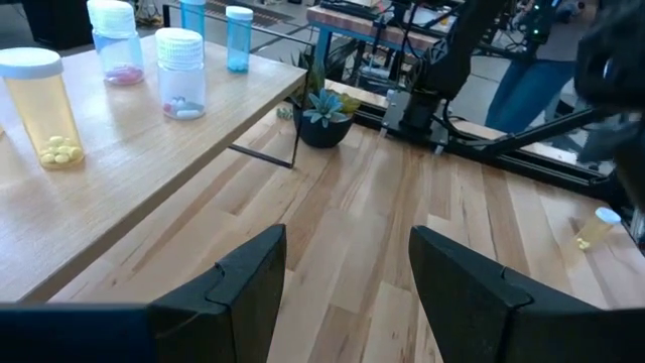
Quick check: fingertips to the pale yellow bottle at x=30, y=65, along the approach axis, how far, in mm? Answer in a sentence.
Looking down the gripper's axis, the fingertips are behind the pale yellow bottle at x=30, y=65 by 72mm.
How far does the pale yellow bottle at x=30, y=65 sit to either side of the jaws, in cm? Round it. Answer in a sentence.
The left/right displacement of the pale yellow bottle at x=30, y=65 relative to the tool tip is 15cm to the left.
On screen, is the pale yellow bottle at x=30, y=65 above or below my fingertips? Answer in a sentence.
The pale yellow bottle at x=30, y=65 appears above the fingertips in the frame.
